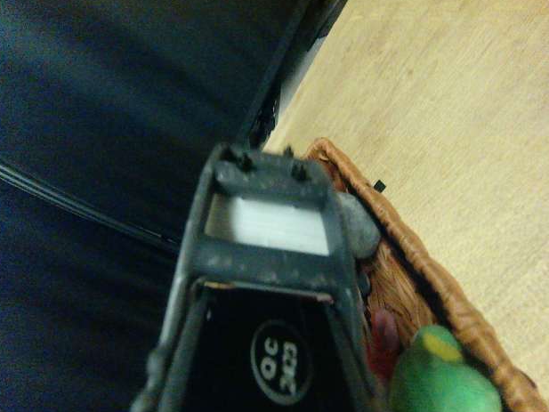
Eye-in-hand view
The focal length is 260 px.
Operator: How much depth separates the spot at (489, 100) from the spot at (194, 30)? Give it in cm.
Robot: 27.0 cm
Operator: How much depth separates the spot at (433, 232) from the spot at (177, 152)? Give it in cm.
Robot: 36.4 cm
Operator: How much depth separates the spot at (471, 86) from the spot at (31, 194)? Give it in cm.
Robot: 27.5 cm
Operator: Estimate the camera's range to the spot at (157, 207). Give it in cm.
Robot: 60.3 cm
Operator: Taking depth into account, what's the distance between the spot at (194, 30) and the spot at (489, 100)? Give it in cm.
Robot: 50.4 cm
